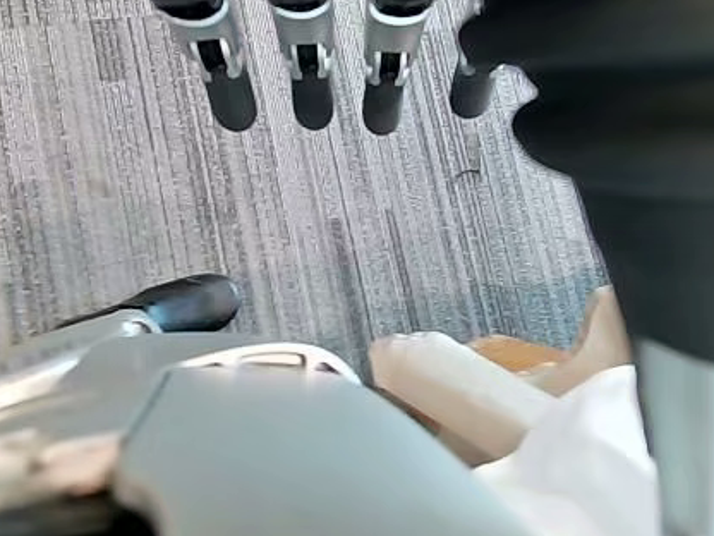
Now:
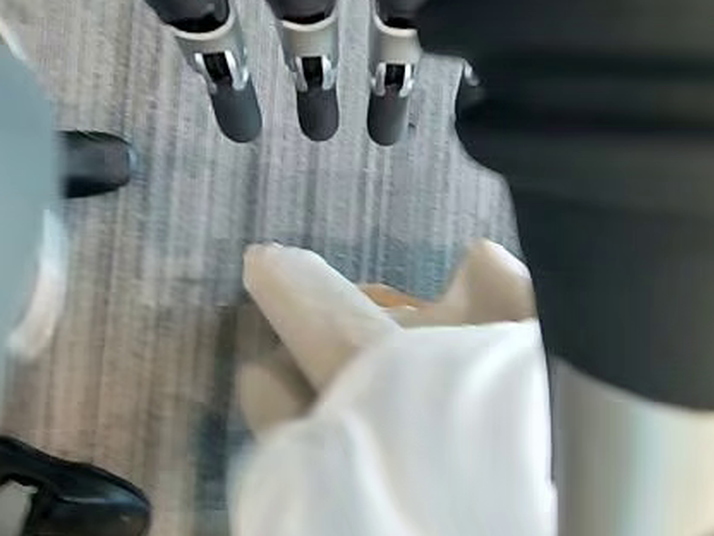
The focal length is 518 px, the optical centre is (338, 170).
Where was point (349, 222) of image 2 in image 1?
[446, 283]
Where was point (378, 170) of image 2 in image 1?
[457, 224]
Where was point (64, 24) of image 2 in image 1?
[140, 186]
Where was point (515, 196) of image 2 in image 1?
on the gripper
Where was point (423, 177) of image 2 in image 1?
[502, 218]
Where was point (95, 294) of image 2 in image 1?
hidden
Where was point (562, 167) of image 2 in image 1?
on the gripper
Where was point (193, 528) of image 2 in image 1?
out of view
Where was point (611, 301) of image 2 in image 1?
on the gripper
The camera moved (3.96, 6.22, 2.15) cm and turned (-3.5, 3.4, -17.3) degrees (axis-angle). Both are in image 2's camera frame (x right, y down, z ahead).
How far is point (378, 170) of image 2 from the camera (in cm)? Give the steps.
Match in image 1: (457, 224)
Lens distortion: small
Without the rotation = (457, 224) rotated by (3.5, -3.4, 17.3) degrees = (409, 220)
Parallax in y = 220 - 170 = 50 px
Pixels from centre = 220 - 170 = 50 px
Depth = (focal length * move down - pixels from centre * move ahead) / parallax = (518 * 6.22 - 50 * 2.15) / 50 = (3221.96 - 107.5) / 50 = 3114.46 / 50 = 62.3 cm
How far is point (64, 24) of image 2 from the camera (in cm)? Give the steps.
Match in image 1: (140, 186)
Lens distortion: small
Without the rotation = (140, 186) rotated by (3.5, -3.4, 17.3) degrees = (113, 89)
Parallax in y = 89 - 24 = 65 px
Pixels from centre = 89 - 170 = -81 px
Depth = (focal length * move down - pixels from centre * move ahead) / parallax = (518 * 6.22 - (-81) * 2.15) / 65 = (3221.96 - (-174.15)) / 65 = 3396.11 / 65 = 52.2 cm
